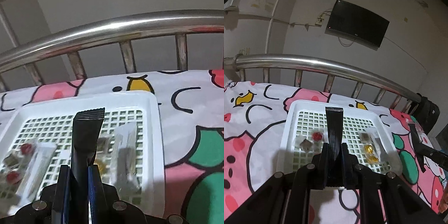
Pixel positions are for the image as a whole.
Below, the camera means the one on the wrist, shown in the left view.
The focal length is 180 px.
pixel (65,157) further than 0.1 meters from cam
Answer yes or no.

yes

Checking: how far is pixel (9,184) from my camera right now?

Somewhere near 26 centimeters.

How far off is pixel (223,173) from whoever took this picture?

Depth: 23 centimeters.

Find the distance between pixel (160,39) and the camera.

Looks like 136 centimeters.

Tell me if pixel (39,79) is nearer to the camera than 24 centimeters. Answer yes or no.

no

